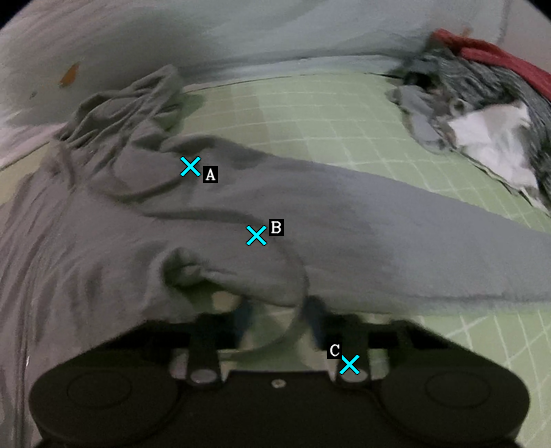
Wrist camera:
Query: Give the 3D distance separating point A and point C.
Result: Best guess: 223 millimetres.
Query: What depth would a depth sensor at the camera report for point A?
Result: That's 229 millimetres.
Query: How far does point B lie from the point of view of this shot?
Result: Its depth is about 201 millimetres.
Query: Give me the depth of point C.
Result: 62 millimetres.
